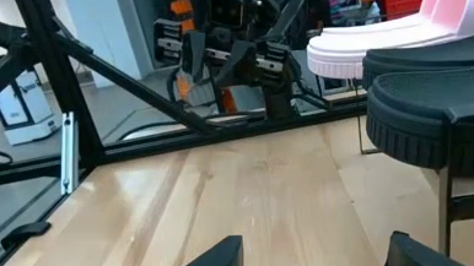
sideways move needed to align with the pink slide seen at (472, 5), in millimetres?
right by 141 millimetres
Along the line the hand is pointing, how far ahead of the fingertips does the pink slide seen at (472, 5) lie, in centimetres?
about 23.8 centimetres
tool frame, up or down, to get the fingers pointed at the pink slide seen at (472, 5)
up
